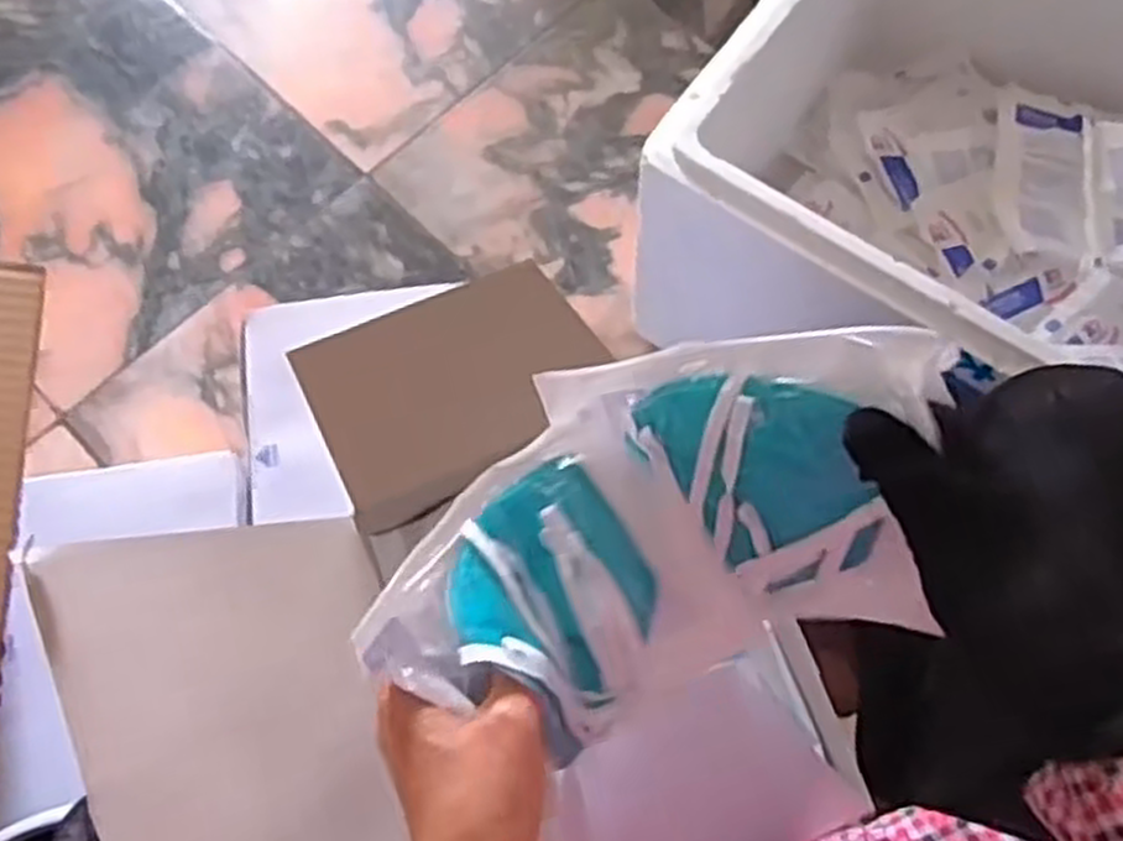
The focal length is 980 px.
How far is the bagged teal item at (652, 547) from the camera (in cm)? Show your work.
Endpoints: (353, 640), (940, 434)
Actual size ~ 25.2 cm
Size in pixels = sqrt((940 - 353)**2 + (640 - 434)**2) = 622 px
Distance = focal length * actual size / size in pixels = 980 * 25.2 / 622 = 39.7 cm
